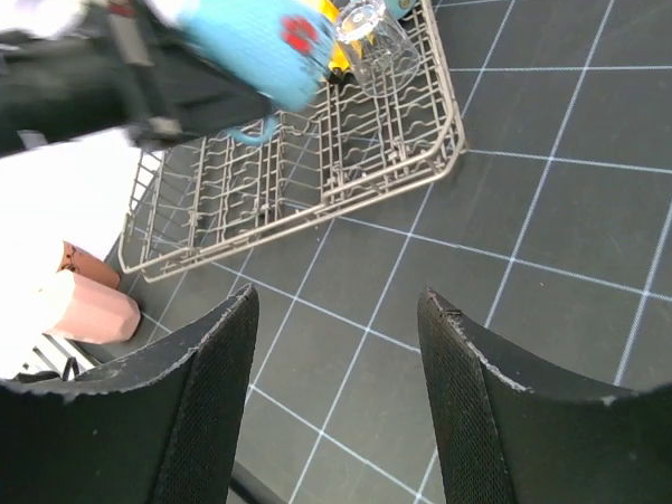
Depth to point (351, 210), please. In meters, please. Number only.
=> 0.495
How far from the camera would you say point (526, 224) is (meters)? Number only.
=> 0.400
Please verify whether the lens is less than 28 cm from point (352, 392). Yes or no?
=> no
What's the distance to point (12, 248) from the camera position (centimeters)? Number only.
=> 69.6
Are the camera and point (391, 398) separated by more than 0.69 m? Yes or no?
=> no
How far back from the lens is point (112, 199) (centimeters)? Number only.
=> 78.4
